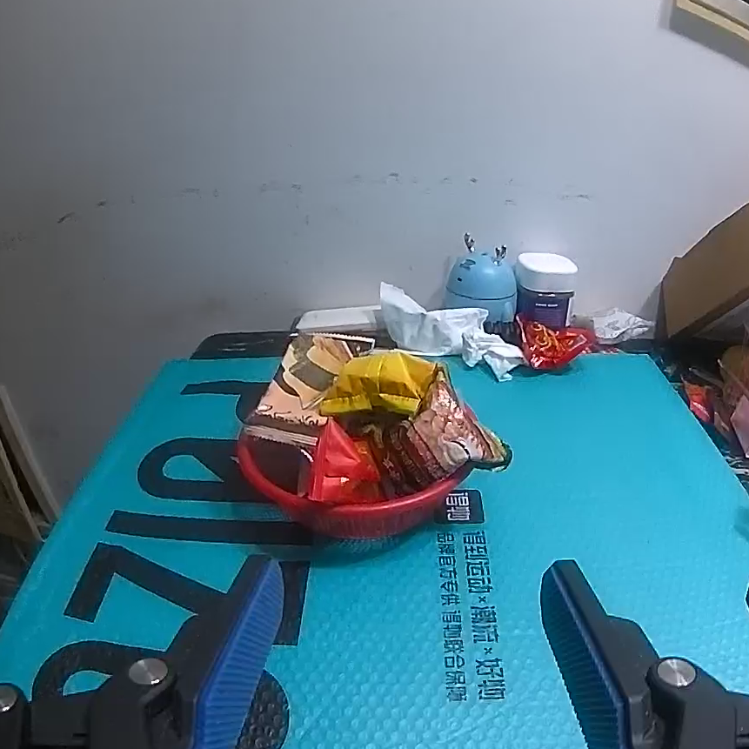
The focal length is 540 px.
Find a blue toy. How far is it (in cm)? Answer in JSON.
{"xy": [478, 282], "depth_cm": 58.1}
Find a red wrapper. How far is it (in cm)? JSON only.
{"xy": [551, 349], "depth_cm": 56.1}
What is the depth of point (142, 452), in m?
0.45
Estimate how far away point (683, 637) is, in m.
0.30
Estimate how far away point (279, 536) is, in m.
0.38
